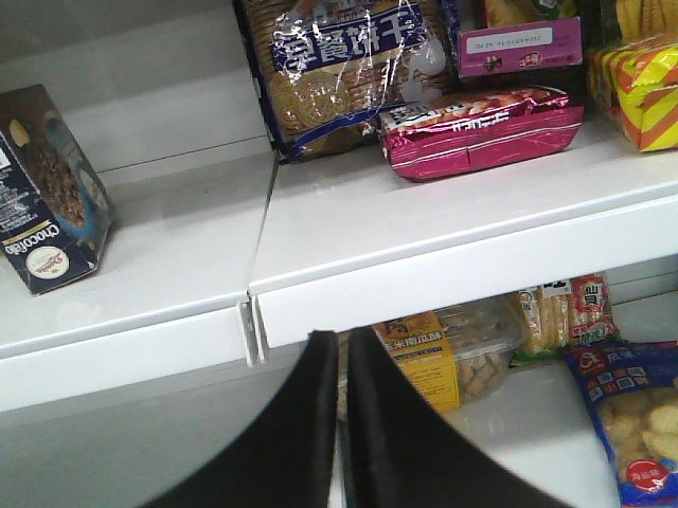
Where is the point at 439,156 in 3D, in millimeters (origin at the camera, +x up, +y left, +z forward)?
(54, -66, 343)

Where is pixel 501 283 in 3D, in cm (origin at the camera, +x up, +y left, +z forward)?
(-2.2, -8.0, 25.8)

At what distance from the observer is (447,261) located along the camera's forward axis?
0.846 feet

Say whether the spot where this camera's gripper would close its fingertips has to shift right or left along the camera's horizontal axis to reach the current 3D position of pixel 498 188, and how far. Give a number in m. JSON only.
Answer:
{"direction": "right", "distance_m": 0.096}

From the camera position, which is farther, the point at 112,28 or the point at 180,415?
the point at 180,415

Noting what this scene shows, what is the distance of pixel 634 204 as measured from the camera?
0.26m

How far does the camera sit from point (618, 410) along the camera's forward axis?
49.4 cm

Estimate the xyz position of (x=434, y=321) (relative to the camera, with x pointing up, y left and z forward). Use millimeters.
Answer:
(-91, -105, 574)

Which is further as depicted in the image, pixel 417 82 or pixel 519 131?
pixel 417 82

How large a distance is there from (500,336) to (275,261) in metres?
0.33

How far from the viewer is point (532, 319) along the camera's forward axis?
0.60m

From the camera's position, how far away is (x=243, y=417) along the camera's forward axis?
0.65 meters

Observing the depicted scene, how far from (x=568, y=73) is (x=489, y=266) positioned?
210 millimetres

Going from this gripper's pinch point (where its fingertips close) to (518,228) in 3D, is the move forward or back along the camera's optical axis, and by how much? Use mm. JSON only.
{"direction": "forward", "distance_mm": 146}

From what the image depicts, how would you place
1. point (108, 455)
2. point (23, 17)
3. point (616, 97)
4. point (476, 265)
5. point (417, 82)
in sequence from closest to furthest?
point (476, 265) → point (616, 97) → point (417, 82) → point (23, 17) → point (108, 455)

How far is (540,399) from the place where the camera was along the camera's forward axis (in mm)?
568

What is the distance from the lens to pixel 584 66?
392mm

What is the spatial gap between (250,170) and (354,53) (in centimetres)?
15.6

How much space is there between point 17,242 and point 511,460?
45.6 centimetres

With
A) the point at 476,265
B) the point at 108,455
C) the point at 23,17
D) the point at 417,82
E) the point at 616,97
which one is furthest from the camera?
the point at 108,455

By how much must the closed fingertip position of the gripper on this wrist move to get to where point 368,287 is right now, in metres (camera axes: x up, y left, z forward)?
(0.005, -0.015, 0.140)

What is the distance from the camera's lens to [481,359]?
546mm

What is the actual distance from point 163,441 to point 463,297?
20.38 inches

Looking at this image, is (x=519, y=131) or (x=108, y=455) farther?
(x=108, y=455)

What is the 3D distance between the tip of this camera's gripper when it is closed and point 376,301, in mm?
142

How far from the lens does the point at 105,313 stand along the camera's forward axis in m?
0.30

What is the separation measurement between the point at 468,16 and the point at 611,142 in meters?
0.25
